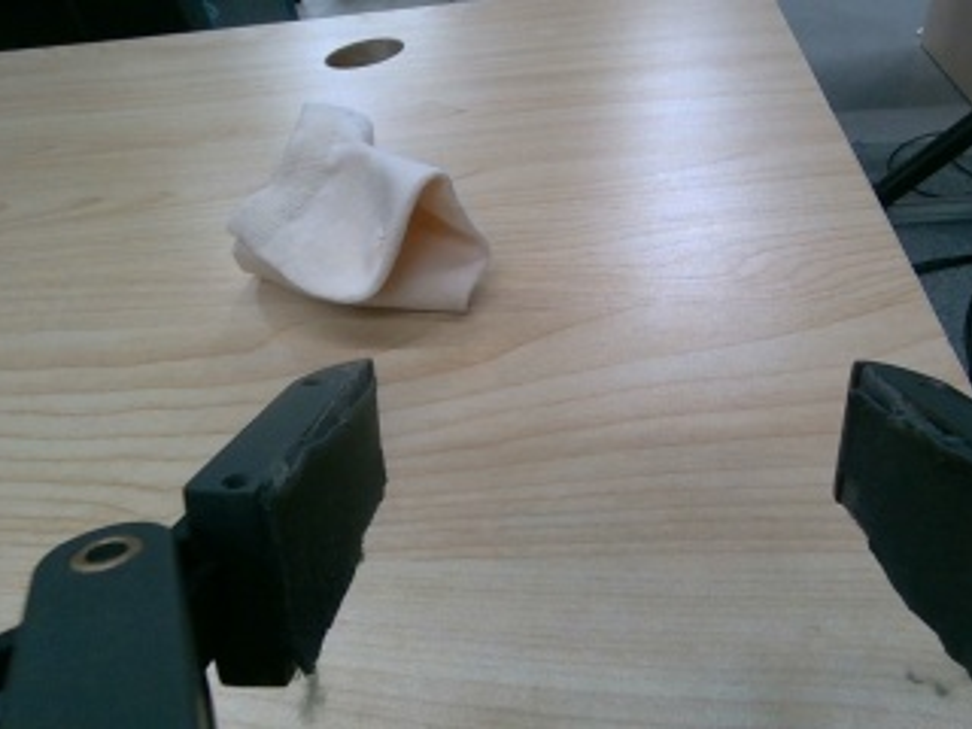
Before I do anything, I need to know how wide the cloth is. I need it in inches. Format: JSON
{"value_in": 2.0}
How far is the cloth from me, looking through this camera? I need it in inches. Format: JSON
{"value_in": 8.3}
